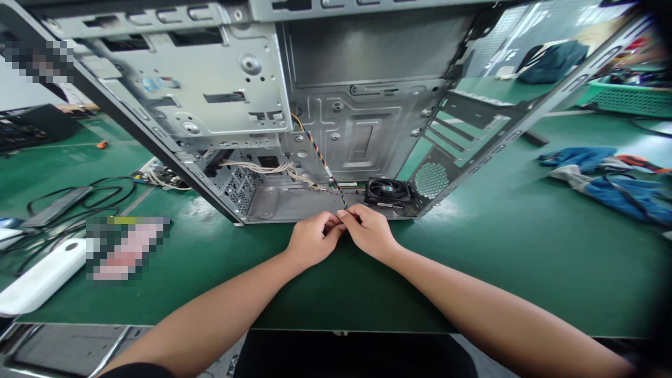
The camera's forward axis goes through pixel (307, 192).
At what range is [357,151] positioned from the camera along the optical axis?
0.366 m

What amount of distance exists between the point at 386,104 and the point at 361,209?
0.236m

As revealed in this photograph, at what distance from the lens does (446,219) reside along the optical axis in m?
0.361

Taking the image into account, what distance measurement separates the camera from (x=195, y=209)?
1.422 ft

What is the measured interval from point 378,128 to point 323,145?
111 millimetres

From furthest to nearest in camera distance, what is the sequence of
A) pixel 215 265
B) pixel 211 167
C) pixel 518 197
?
pixel 518 197 > pixel 215 265 > pixel 211 167

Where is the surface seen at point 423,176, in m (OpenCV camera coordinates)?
(0.230, -0.042, 0.327)

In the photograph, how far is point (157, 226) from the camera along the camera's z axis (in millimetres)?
392

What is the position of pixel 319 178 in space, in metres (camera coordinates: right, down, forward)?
(0.031, -0.053, 0.444)

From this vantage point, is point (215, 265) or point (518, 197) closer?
point (215, 265)

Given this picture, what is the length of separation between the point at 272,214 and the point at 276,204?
0.125 ft

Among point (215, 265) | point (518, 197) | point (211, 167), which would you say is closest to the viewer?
point (211, 167)

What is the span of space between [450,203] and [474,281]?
0.245 m

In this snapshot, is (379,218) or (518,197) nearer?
(379,218)

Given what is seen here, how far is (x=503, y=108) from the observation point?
0.181 metres

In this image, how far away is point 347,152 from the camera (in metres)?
0.367

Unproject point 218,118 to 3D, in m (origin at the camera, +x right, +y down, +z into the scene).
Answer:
(-0.086, -0.095, 0.160)

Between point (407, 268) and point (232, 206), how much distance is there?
31.0cm

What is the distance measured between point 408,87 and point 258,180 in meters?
0.390

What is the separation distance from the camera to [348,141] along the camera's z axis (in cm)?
34.0

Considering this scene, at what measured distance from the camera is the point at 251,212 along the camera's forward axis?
1.291 ft

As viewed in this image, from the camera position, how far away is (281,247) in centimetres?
33.1

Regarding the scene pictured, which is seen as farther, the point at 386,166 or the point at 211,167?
the point at 386,166
